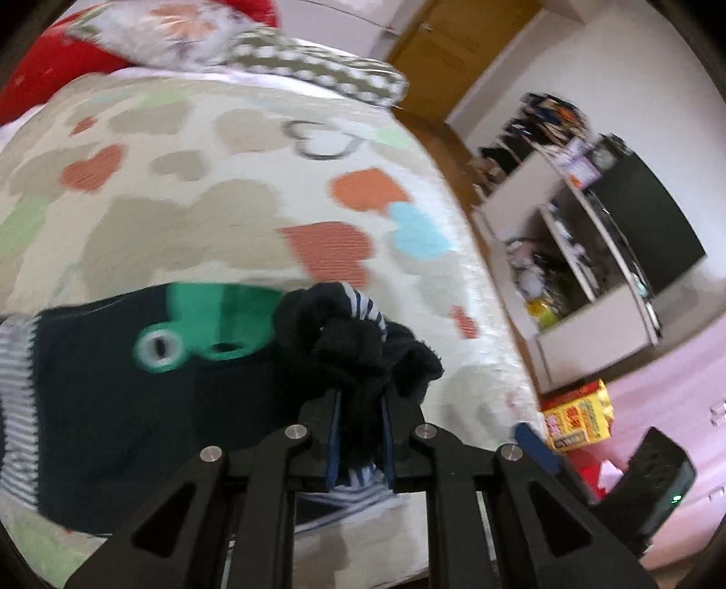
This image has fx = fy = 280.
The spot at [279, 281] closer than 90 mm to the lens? No
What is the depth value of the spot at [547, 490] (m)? Roughly 0.04 m
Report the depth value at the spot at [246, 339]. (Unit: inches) Roughly 7 in
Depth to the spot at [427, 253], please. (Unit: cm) Roughly 32 cm
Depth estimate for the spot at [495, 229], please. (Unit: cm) Roughly 148 cm
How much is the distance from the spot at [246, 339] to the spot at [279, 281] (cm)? Roughly 7 cm
